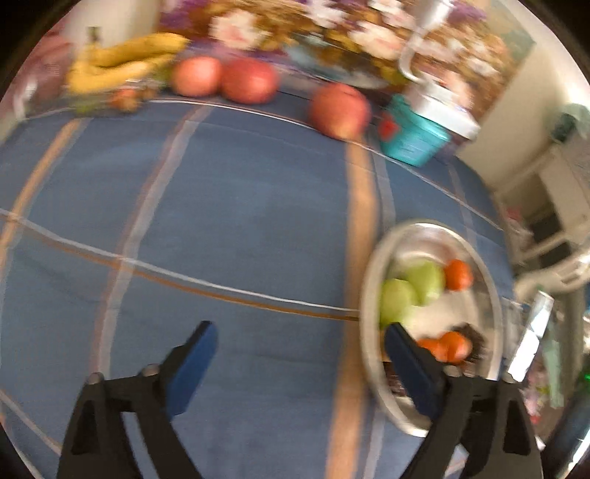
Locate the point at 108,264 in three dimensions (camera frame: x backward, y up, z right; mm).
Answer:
(-140, -5, -158)

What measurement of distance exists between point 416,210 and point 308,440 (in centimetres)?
28.2

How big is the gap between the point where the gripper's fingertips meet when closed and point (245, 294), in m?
0.056

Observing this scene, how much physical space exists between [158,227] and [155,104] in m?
0.203

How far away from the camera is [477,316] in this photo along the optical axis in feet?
0.752

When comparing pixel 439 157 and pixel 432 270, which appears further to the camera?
pixel 439 157

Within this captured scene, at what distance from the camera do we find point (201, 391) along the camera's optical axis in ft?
0.436

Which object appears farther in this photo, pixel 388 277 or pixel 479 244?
pixel 479 244

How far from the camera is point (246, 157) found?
21.3 centimetres

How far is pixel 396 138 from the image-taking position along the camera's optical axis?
0.266 metres

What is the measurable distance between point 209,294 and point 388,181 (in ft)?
0.799

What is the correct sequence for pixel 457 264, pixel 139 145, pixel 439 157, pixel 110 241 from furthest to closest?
pixel 439 157 → pixel 457 264 → pixel 139 145 → pixel 110 241

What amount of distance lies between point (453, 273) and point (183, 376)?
27.0 centimetres

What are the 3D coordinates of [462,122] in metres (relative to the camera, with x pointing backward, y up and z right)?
(-0.215, 0.195, 0.234)

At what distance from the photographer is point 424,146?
0.865ft

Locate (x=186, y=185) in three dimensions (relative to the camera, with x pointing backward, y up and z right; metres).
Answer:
(-0.185, 0.068, -0.105)

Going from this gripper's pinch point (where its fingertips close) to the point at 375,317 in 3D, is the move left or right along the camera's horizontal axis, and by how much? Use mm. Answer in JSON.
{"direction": "right", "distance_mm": 59}

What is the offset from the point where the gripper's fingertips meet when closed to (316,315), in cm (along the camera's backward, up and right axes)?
(-4.9, -1.1, 1.5)

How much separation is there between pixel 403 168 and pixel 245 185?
0.237 meters

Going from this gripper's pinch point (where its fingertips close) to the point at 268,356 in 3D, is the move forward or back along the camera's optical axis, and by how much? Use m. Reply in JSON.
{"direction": "forward", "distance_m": 0.027}

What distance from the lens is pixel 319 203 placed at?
21.6cm

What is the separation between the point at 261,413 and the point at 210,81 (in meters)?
0.375

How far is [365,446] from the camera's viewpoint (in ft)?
0.477

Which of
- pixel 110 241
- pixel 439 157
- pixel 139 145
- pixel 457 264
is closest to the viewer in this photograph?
pixel 110 241

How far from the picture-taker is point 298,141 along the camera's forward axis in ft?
0.796

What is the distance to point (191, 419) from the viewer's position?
0.122 meters
